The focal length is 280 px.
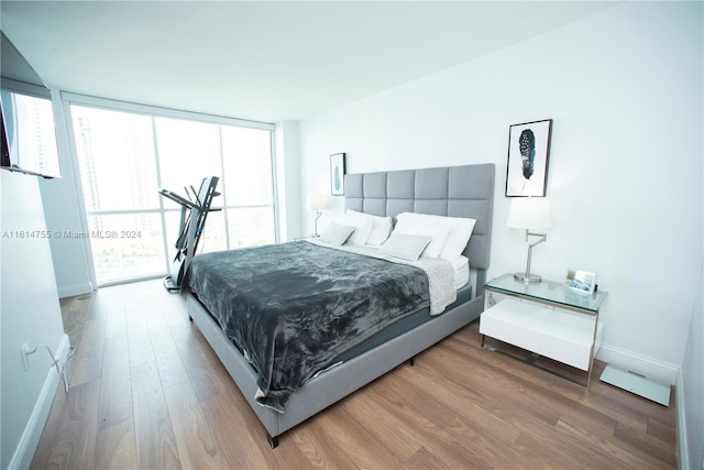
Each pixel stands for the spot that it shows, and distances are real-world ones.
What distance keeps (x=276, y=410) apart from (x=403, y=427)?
740 mm

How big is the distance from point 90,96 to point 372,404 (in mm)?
4956

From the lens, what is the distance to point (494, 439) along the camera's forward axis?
1.53 metres

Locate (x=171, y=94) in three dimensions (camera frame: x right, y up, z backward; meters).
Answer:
(-2.33, 1.81, -3.61)

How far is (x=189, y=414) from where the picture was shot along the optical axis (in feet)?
5.63

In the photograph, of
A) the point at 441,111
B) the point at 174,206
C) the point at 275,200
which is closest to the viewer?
the point at 441,111

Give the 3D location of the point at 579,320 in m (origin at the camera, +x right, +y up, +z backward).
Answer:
(1.80, -0.68, -2.22)

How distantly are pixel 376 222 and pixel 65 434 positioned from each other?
120 inches

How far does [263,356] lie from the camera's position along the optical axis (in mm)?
1453

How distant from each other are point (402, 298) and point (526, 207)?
48.8 inches

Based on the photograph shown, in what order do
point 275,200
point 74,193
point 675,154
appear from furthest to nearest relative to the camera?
point 275,200 > point 74,193 > point 675,154

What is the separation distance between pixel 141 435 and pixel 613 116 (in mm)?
3705

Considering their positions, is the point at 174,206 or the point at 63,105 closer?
the point at 63,105

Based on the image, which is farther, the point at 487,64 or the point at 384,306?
the point at 487,64

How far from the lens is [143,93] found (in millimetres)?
3574

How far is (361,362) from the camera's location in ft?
5.93

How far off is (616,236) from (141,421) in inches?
136

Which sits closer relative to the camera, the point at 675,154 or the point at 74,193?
the point at 675,154

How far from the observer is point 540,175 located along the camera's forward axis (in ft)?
7.94

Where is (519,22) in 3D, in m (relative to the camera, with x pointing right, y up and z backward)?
(1.28, 1.63, -2.15)

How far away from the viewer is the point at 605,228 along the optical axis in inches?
84.5

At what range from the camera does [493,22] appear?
7.03ft

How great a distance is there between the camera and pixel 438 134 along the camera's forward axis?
3.12 meters
